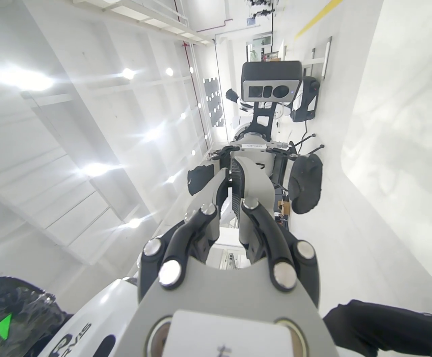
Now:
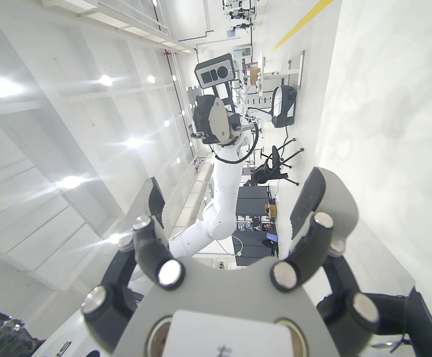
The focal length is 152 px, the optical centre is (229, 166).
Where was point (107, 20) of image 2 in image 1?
[129, 12]
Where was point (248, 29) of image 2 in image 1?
[269, 15]
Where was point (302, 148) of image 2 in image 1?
[322, 145]
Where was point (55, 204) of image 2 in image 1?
[84, 188]
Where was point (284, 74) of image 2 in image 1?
[307, 63]
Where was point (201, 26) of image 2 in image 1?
[220, 15]
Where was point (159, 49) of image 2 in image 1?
[178, 41]
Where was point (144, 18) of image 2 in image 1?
[164, 9]
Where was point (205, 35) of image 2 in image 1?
[224, 24]
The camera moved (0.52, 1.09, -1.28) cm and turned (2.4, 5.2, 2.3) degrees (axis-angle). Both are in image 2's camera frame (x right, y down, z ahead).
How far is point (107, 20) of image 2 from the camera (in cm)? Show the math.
In image 1: (129, 12)
Lens distortion: small
Without the rotation = (129, 12) rotated by (-2.4, -5.2, -2.3) degrees = (106, 19)
Parallax in x = 106 - 107 = -1 px, too small to triangulate
Depth by eye ≈ 403.7 cm
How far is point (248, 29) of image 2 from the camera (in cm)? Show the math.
In image 1: (269, 15)
Lens distortion: small
Without the rotation = (269, 15) rotated by (-2.4, -5.2, -2.3) degrees = (248, 28)
Parallax in y = 28 - 29 = -1 px, too small to triangulate
Depth by eye ≈ 577.8 cm
